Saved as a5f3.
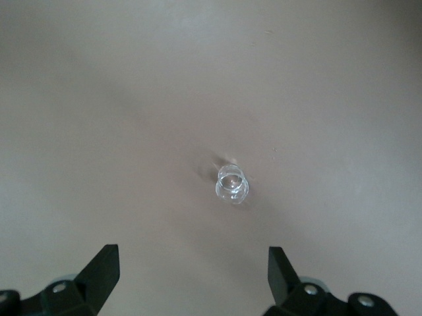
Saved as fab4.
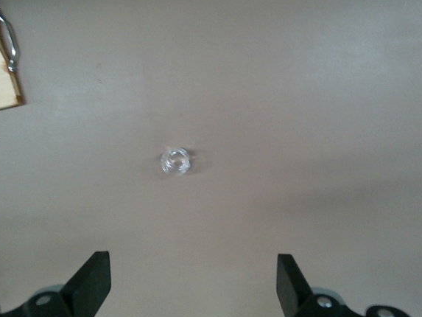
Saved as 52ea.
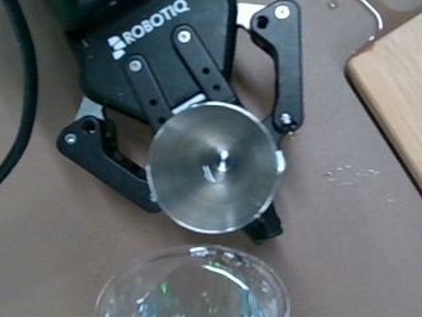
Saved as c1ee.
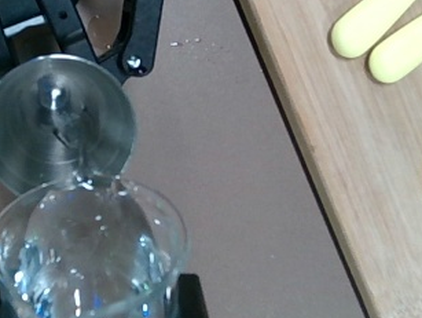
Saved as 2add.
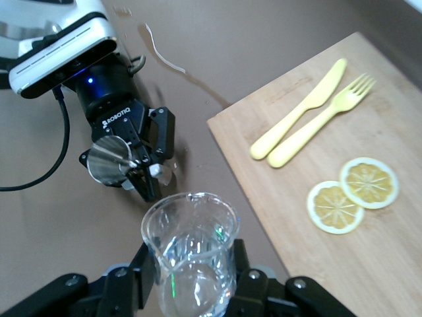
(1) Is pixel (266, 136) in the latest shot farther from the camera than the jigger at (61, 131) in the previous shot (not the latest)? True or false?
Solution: true
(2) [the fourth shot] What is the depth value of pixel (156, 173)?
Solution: about 29.1 centimetres
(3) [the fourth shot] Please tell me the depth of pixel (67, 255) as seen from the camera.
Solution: about 13.7 centimetres
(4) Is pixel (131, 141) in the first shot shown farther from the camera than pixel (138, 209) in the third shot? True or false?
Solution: true
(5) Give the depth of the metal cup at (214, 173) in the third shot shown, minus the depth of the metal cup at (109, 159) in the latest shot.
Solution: -5.1 centimetres
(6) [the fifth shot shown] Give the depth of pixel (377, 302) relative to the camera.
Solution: about 25.1 centimetres
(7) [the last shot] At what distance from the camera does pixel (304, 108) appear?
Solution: about 32.4 centimetres
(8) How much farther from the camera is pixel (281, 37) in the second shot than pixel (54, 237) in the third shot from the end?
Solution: 20.9 centimetres
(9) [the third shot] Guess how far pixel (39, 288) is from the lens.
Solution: about 32.0 centimetres
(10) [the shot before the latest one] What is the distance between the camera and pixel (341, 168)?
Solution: about 30.0 centimetres
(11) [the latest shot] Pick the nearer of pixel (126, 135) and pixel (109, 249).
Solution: pixel (126, 135)
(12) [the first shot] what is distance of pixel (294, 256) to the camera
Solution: about 46.1 centimetres
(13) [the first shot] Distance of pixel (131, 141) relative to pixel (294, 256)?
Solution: about 35.3 centimetres
